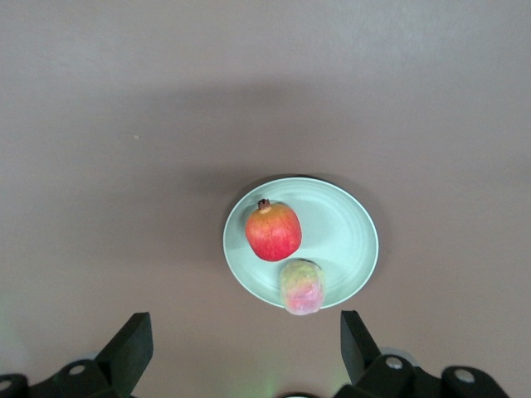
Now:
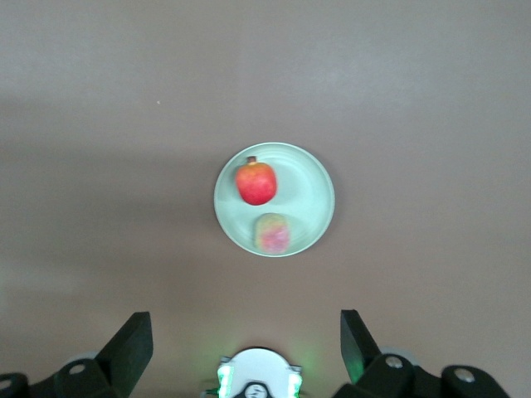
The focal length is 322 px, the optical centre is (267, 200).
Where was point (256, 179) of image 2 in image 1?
[272, 234]
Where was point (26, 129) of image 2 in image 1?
out of view
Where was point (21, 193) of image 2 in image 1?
[11, 251]
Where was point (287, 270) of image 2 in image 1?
[324, 318]
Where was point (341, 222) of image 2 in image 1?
[390, 263]
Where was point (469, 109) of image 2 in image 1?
out of view
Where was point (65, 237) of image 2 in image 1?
[69, 293]
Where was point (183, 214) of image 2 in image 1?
[192, 263]
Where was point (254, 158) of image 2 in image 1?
[267, 202]
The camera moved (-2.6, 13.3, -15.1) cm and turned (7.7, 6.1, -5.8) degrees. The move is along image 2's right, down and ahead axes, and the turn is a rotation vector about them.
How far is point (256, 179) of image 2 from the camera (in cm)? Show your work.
In image 1: (272, 234)
Lens distortion: small
Without the rotation = (272, 234) rotated by (-7.7, -6.1, 5.8) degrees = (232, 277)
Shift in y = 277 − 179 = 98 px
Pixels from centre = 277 − 200 = 77 px
Depth = (focal length × move down − pixels from centre × move ahead) / shift = (322 × 13.3 − 77 × (-15.1)) / 98 = (4282.6 − (-1162.7)) / 98 = 5445.3 / 98 = 55.6 cm
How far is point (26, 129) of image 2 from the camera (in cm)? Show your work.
In image 1: out of view, so can't triangulate
Depth by eye ≈ 63.4 cm
